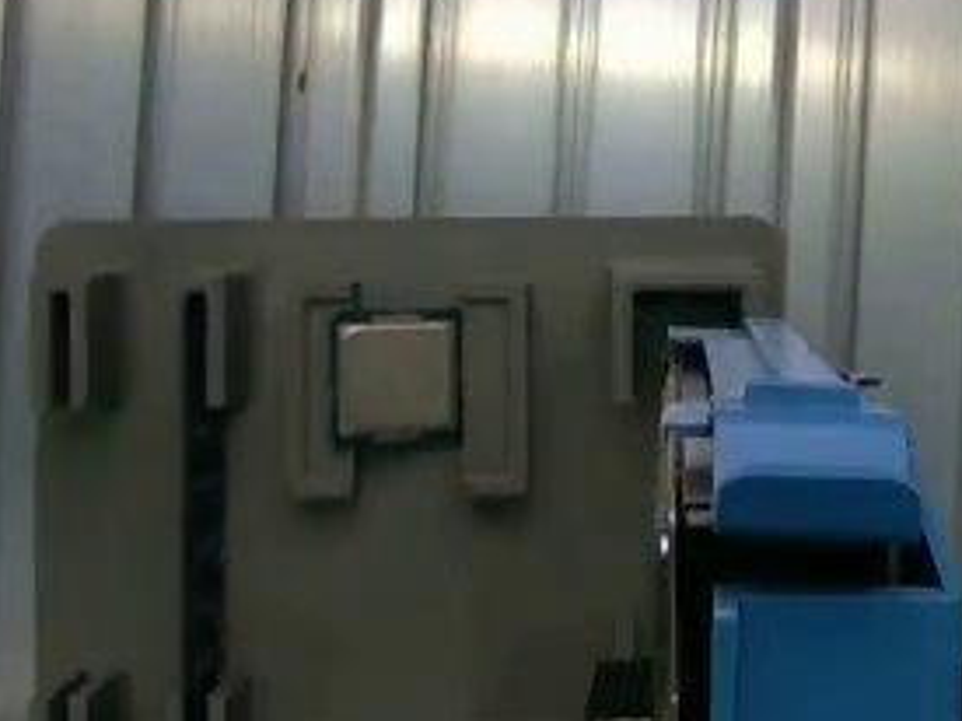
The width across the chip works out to 1.3 inches.
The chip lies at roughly 14.9 inches from the camera.
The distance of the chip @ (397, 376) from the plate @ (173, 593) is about 3.4 inches.
